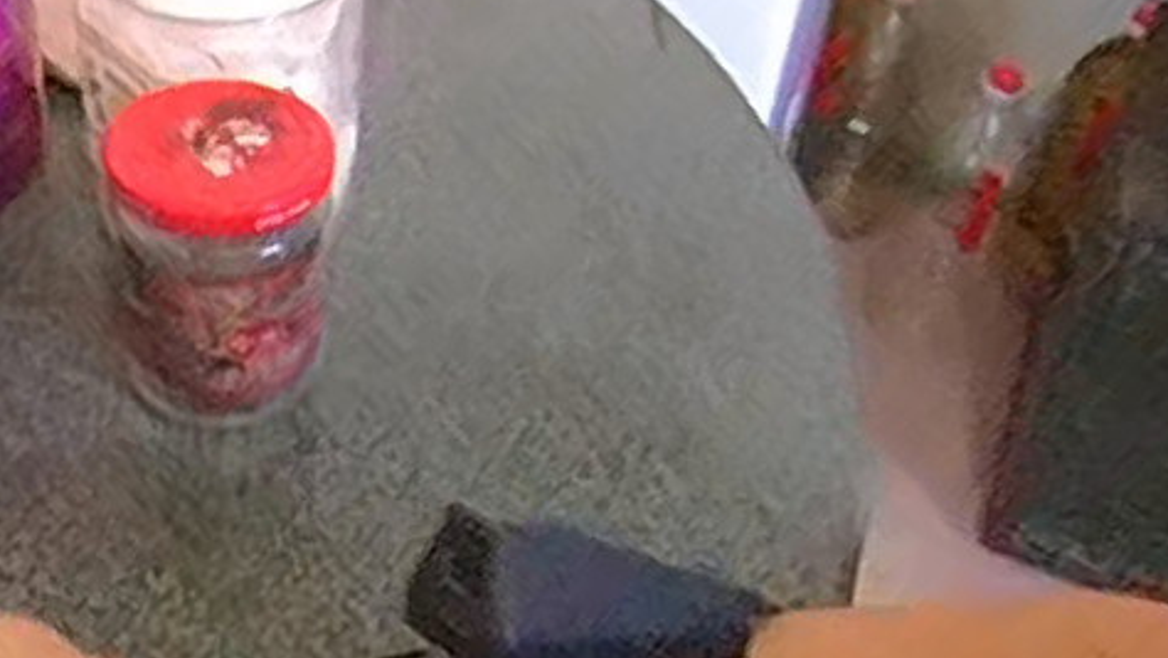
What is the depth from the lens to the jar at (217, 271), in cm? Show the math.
Edges: (217, 80), (217, 419)
Actual span parallel to the image plane ≈ 10.4 cm
Apparent span = 419 - 80 = 339 px
Focal length ≈ 1520 px
Depth = focal length * actual span / apparent span = 1520 * 10.4 / 339 = 46.6 cm
